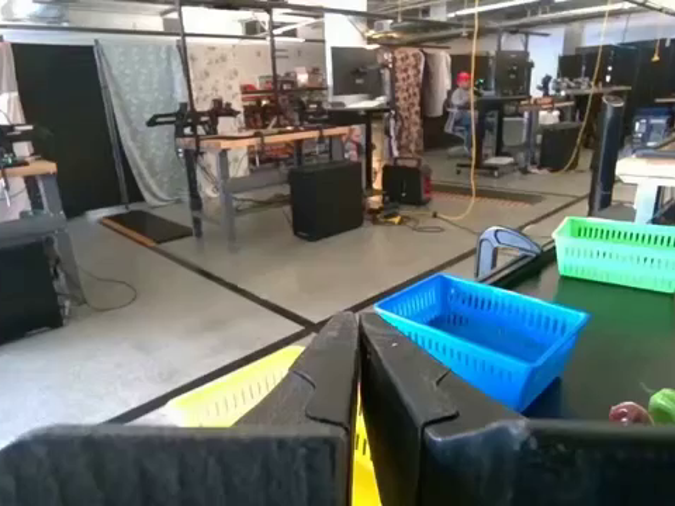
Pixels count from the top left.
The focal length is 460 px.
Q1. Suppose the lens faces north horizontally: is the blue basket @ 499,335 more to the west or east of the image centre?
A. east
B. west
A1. A. east

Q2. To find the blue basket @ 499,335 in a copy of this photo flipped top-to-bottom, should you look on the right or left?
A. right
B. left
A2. A. right

